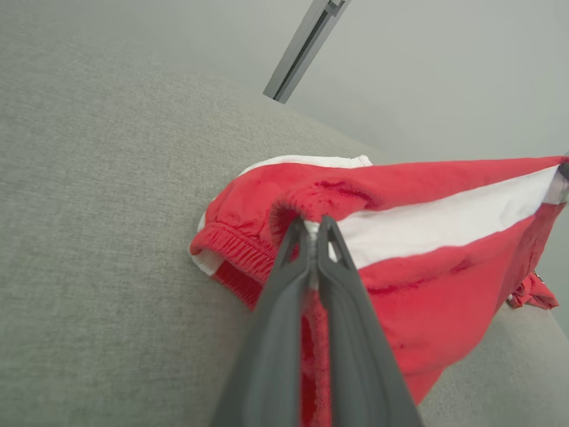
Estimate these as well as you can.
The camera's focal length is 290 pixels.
the spot at <441, 218> observed depth	6.7 in
farther item, the spot at <100, 192> vs the spot at <428, 152>	The spot at <428, 152>
measured depth of the spot at <183, 235>	7.3 in
depth at the spot at <508, 150>	36.4 in
depth reading for the spot at <73, 238>	6.1 in
measured depth of the spot at <552, 191>	8.9 in
